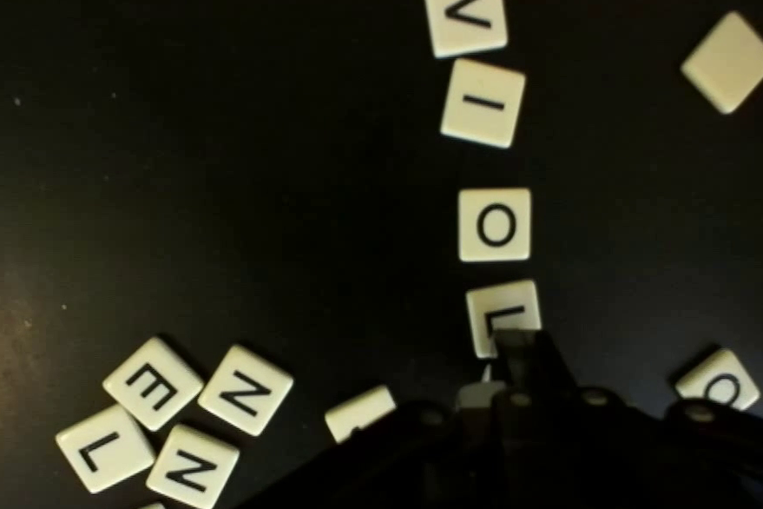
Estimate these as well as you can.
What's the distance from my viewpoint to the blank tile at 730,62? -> Approx. 16.6 centimetres
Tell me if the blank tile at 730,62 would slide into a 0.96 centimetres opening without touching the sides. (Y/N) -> N
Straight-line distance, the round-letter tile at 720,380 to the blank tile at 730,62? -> Approx. 8.6 centimetres
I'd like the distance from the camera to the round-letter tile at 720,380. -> Approx. 18.1 centimetres
